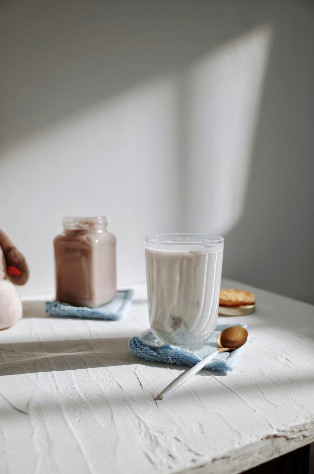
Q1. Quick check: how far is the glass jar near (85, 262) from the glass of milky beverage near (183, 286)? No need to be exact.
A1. 19 cm

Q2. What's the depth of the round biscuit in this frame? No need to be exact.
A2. 64 cm

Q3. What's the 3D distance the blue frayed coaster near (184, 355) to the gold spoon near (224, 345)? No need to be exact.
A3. 5 cm

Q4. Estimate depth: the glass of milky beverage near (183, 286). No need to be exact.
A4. 48 cm

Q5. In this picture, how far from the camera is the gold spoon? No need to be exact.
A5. 50 cm

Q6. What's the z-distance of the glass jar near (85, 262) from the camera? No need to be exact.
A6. 63 cm

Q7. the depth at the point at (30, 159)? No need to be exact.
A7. 72 cm

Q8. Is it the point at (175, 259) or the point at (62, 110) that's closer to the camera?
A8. the point at (175, 259)

